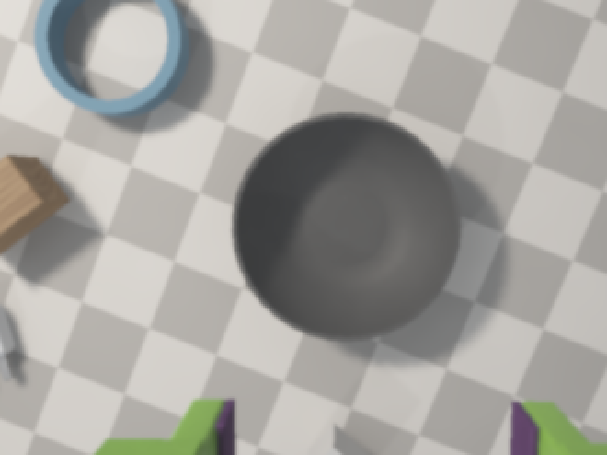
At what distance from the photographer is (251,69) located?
425 millimetres

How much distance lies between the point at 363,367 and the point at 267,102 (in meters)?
0.19

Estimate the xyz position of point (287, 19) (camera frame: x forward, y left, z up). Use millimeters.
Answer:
(421, 10, 136)

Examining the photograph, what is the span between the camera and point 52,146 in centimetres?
43.7

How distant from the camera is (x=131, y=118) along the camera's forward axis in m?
0.43

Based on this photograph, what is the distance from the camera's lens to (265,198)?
410mm

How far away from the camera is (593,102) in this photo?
0.41 m

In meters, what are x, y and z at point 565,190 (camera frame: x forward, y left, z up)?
(0.416, -0.173, 0.024)

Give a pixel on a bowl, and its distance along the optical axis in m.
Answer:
(346, 227), 0.424 m

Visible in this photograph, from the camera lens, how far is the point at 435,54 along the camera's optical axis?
0.42 meters

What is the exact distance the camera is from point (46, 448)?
0.45m

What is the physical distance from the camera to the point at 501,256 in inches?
16.62
